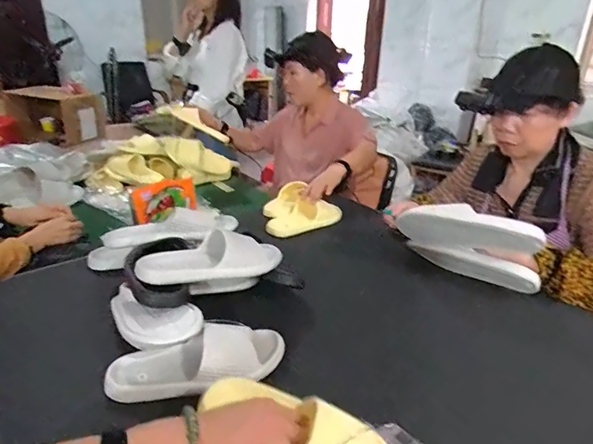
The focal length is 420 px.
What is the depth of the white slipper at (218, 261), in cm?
75.6
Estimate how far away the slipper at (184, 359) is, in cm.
63.5
